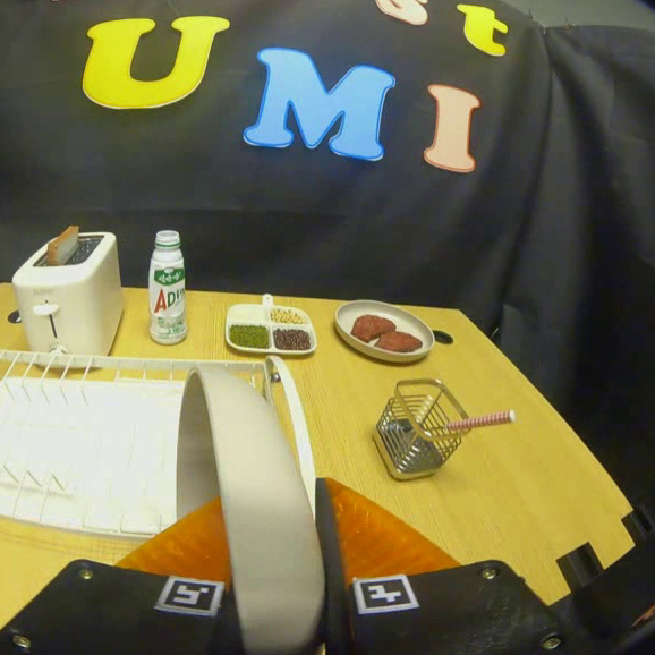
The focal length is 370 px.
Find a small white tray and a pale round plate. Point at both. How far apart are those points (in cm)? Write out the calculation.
Small white tray: pixel (262, 314), depth ≈ 69.6 cm
Pale round plate: pixel (357, 308), depth ≈ 74.3 cm
Difference in the image plane ≈ 18.9 cm
Depth difference = 74.3 - 69.6 = 4.7 cm
Total distance = sqrt(difference in the image plane^2 + depth difference^2) = sqrt(18.9^2 + 4.7^2) = 19.5 cm
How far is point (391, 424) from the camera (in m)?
0.431
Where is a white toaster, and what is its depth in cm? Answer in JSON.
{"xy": [70, 294], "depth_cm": 41.8}
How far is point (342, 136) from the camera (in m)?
0.756
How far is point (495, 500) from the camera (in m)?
0.358
